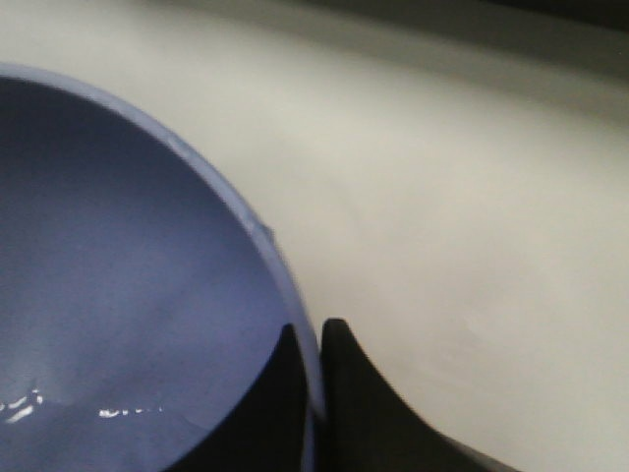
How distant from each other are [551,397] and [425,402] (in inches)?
3.81

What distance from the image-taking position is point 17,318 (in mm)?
161

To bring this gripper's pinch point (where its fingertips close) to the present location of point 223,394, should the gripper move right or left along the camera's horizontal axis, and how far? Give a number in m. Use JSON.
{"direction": "left", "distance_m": 0.032}

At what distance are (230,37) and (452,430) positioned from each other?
13.91 inches

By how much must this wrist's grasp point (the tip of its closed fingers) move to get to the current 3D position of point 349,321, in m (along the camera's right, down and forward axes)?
(0.025, 0.048, 0.284)

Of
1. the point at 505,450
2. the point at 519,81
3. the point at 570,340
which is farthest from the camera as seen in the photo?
the point at 505,450

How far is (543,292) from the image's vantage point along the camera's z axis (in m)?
0.33

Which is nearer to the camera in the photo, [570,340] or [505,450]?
[570,340]

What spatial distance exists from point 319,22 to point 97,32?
0.18 metres

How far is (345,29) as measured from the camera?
30.9 cm

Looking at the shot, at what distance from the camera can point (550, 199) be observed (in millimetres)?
308

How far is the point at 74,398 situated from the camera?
0.552ft

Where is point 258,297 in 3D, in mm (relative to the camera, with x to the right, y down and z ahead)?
(-20, 24, 158)

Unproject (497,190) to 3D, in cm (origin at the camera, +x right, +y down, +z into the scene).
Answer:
(11.8, -2.3, 31.7)

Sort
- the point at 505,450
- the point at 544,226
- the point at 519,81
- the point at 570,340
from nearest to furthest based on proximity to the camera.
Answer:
the point at 519,81 < the point at 544,226 < the point at 570,340 < the point at 505,450

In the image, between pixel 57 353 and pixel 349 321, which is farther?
pixel 349 321

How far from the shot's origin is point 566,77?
0.912ft

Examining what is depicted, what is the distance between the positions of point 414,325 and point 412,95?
177 mm

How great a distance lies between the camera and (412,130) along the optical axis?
32.1 centimetres

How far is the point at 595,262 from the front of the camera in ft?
1.03

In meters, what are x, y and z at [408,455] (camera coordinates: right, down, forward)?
(0.012, 0.030, 0.064)

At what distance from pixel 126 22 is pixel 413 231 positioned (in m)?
0.26

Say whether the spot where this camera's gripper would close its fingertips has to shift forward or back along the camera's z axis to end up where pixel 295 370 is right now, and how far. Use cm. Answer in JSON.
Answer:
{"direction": "back", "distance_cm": 2.9}

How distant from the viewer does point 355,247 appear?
37.2 centimetres

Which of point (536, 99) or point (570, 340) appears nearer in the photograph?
point (536, 99)

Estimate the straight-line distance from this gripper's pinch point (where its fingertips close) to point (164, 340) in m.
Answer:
0.07

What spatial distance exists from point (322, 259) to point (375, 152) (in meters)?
0.10
